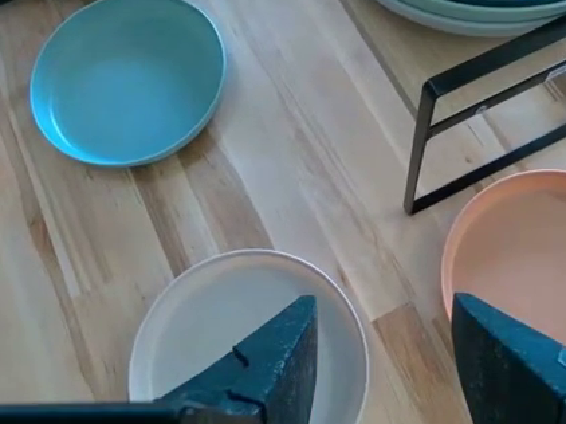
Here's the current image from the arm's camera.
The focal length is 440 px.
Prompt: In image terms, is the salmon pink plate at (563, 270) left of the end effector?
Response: No

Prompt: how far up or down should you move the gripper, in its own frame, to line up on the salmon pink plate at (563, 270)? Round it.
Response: 10 centimetres down

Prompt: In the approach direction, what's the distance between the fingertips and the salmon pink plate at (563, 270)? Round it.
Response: 23 centimetres

